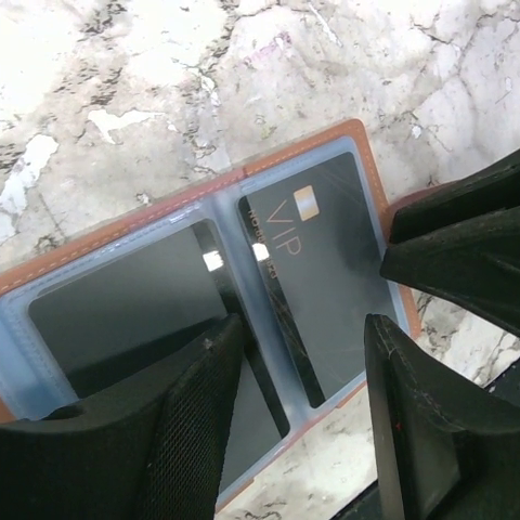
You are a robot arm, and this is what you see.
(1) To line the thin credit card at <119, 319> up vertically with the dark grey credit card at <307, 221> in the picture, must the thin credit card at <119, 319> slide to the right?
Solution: yes
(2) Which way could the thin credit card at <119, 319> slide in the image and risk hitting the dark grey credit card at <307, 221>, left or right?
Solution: right
